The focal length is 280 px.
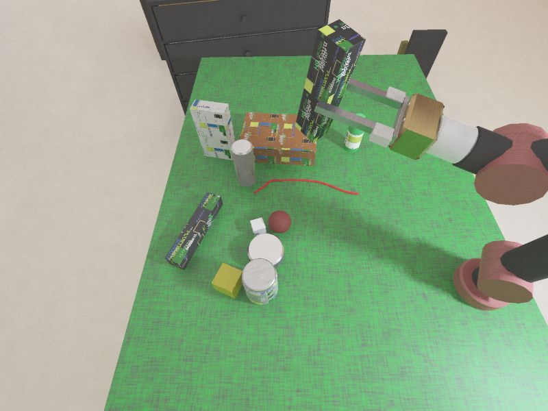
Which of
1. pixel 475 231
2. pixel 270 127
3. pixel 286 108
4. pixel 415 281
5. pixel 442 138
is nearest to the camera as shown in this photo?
pixel 442 138

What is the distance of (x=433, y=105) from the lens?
1.356 ft

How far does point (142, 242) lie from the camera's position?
4.664 feet

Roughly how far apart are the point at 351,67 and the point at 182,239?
499 millimetres

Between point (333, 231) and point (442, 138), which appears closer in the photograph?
point (442, 138)

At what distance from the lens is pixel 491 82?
6.857 ft

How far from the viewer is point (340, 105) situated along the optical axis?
3.192 feet

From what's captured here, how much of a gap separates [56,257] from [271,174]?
49.48 inches

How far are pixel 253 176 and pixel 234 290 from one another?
1.017 feet

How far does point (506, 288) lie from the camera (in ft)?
1.687

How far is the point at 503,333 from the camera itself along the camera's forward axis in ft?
1.862

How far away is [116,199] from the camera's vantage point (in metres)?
1.570

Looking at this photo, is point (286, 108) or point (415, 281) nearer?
point (415, 281)

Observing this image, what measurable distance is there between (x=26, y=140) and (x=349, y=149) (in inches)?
83.60

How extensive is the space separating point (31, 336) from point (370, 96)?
1.567 meters

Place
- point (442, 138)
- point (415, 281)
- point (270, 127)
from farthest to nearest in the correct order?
point (270, 127)
point (415, 281)
point (442, 138)

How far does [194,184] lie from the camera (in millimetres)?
794

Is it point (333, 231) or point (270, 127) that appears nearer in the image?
point (333, 231)

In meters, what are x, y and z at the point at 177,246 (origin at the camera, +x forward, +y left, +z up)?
(0.648, 0.223, -0.095)

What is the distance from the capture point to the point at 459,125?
0.396 m

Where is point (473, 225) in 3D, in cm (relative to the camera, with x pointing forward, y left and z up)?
(70.4, -50.0, -5.1)

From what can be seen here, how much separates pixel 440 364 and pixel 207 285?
1.619ft

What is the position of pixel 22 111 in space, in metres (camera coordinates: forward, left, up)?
(2.013, 1.801, 0.669)
